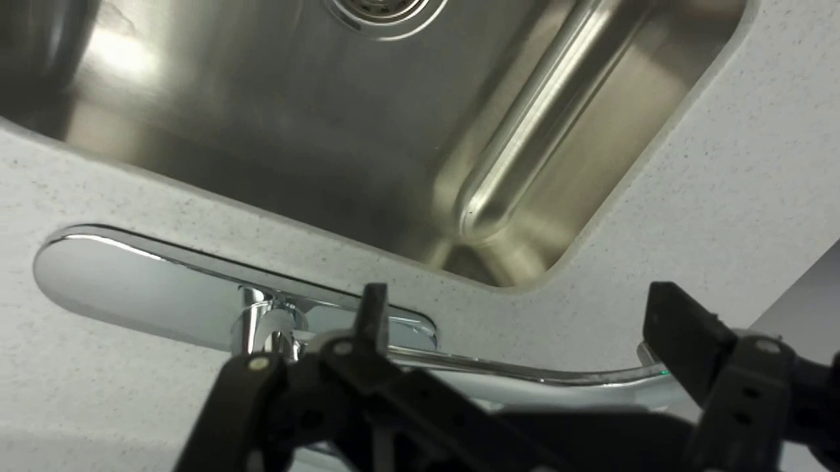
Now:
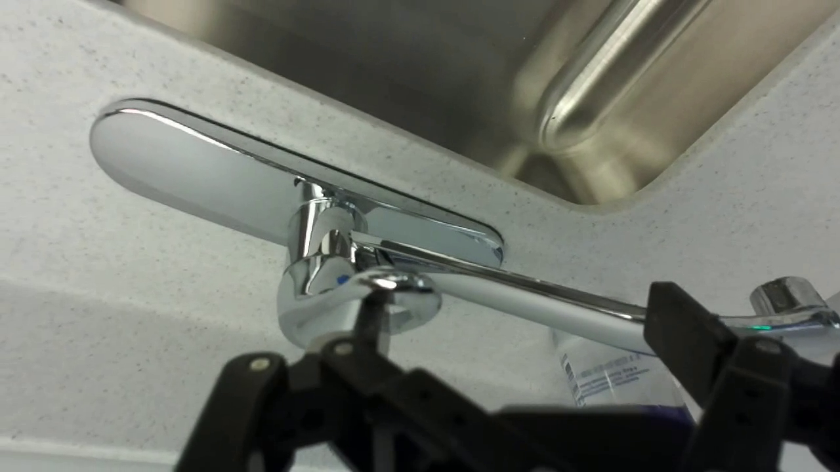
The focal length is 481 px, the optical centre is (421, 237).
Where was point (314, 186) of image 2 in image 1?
[254, 291]
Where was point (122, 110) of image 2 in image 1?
[68, 236]
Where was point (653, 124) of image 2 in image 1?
[552, 213]
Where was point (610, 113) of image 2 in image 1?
[517, 205]
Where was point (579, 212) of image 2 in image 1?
[499, 293]
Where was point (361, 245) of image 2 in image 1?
[303, 342]
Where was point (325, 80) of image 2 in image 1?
[260, 194]
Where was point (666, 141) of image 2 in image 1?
[565, 226]
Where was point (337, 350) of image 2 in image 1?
on the gripper
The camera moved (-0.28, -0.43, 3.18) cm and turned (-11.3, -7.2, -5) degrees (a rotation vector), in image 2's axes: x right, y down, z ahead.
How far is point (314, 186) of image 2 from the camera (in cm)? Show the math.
In image 1: (254, 291)
Lens distortion: small
Corrected for the turn = (254, 291) rotated by (11.3, 7.2, 5) degrees = (319, 184)
Parallax in x = 319 - 314 = 5 px, too small to triangulate
Depth by eye ≈ 27.1 cm
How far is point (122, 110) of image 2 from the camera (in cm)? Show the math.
In image 1: (68, 236)
Lens distortion: small
Corrected for the turn = (68, 236) rotated by (11.3, 7.2, 5) degrees = (152, 117)
Parallax in x = 152 - 122 = 30 px
Pixels from centre = 152 - 421 = -269 px
Depth = (focal length × move right - pixels from centre × move ahead) / parallax = (481 × (-0.28) - (-269) × 3.18) / 30 = (-134.68 - (-855.42)) / 30 = 720.74 / 30 = 24.0 cm
